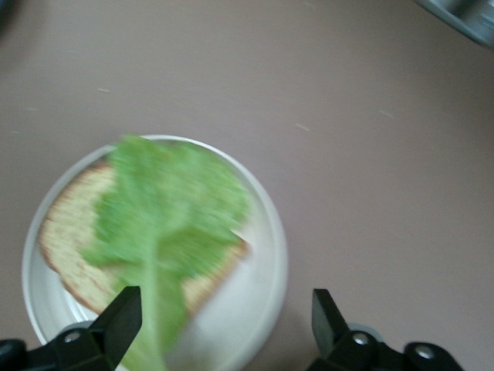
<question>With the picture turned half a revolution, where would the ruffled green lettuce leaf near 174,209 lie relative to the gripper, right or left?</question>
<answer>right</answer>
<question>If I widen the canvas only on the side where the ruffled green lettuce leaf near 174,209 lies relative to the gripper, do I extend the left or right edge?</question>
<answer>left</answer>
